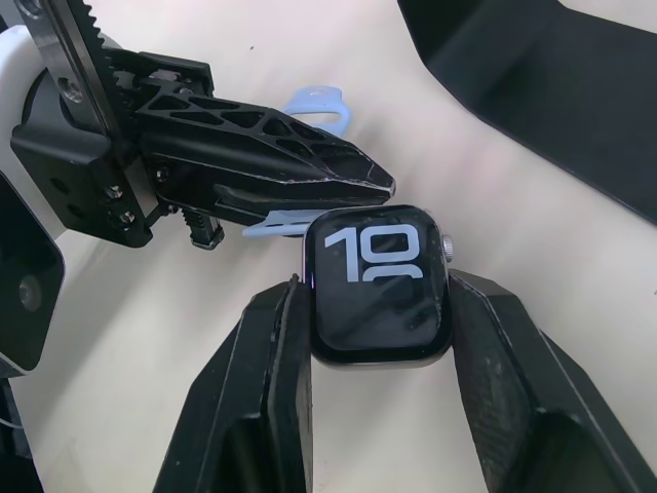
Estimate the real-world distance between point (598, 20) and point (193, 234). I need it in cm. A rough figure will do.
Approximately 17 cm.
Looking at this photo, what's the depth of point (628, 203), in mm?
Somewhere near 122 mm.
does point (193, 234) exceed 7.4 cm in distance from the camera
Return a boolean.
true
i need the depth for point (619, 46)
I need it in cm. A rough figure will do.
14 cm from the camera.
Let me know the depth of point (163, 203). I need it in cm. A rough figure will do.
Point (163, 203) sits about 13 cm away.
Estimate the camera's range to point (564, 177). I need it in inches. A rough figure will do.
Roughly 5 in from the viewpoint.
